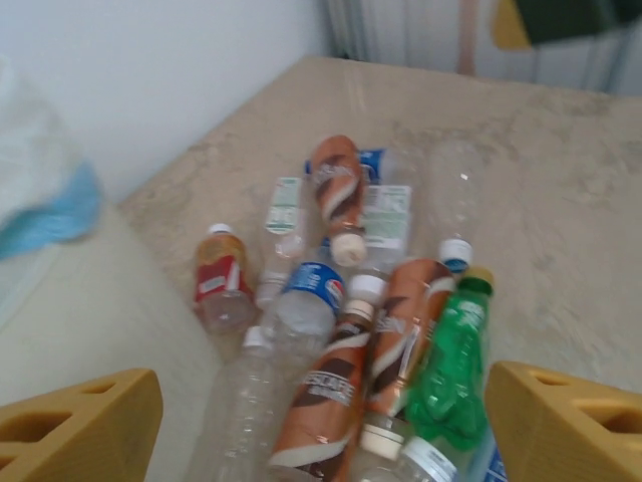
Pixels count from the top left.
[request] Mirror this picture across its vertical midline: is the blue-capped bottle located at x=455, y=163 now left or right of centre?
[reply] left
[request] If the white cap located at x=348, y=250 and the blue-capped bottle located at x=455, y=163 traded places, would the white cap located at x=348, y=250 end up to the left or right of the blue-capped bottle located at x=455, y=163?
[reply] right
